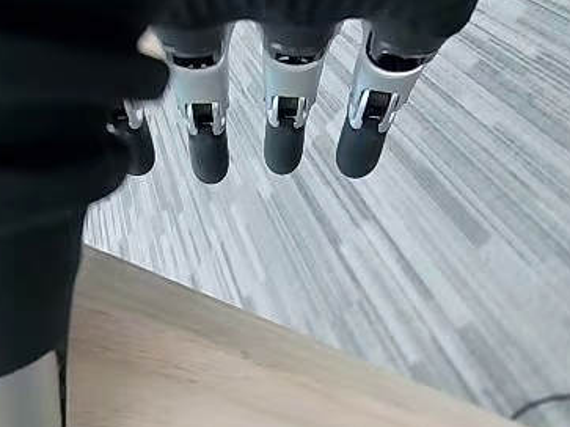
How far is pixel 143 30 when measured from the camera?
68 mm

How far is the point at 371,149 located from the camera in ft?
0.645

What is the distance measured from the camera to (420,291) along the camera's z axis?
36.29 inches

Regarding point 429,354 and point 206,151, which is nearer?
point 206,151

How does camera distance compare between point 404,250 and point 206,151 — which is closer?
point 206,151

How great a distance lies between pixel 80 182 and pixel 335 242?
3.446ft

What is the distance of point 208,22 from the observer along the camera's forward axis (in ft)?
0.337

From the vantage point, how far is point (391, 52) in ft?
0.440

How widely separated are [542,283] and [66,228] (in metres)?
0.853

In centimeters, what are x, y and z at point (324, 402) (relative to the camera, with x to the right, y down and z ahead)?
(1.0, 4.8, 12.3)

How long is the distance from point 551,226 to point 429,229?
191 mm

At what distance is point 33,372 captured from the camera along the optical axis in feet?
0.196

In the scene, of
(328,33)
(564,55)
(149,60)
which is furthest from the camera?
(564,55)

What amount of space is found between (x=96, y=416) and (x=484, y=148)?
97.2cm

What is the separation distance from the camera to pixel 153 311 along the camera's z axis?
91 millimetres

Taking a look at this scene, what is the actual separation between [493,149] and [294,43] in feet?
2.895

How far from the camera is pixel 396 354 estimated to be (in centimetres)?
89.3

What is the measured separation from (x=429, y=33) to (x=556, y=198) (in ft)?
2.711

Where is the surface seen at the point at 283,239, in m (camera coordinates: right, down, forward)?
(-0.005, 0.062, 1.206)

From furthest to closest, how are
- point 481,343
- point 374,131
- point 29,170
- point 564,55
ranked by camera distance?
point 564,55
point 481,343
point 374,131
point 29,170

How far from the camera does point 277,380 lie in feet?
0.363

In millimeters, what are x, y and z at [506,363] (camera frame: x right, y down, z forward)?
(324, 225, 779)

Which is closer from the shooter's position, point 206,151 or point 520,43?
point 206,151
